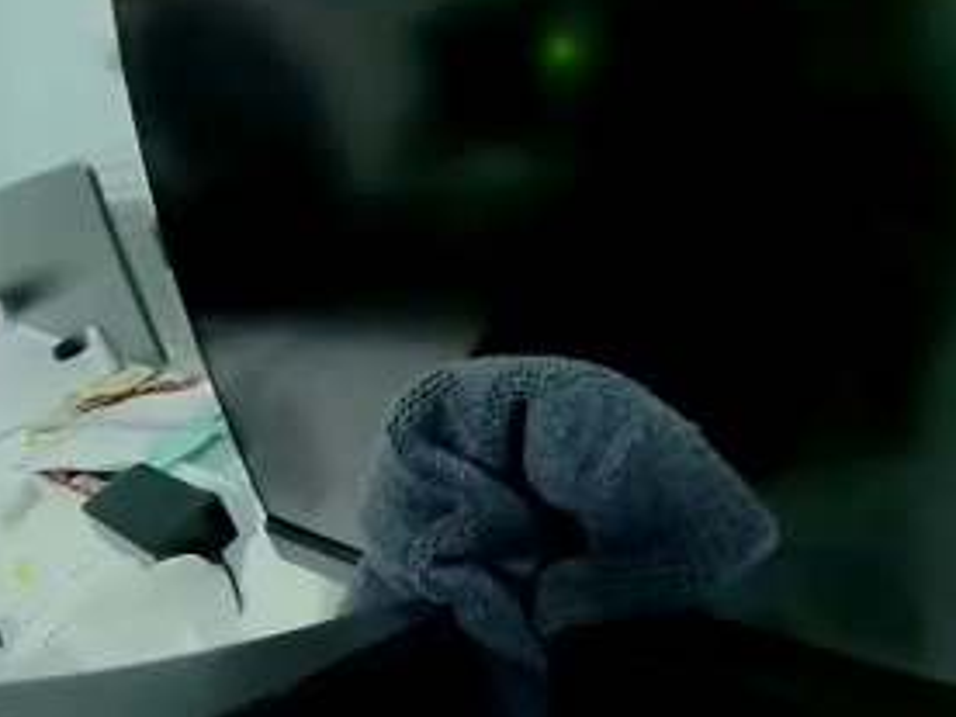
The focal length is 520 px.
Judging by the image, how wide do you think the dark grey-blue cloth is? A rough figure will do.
7 cm

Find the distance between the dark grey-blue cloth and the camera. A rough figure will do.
10 cm

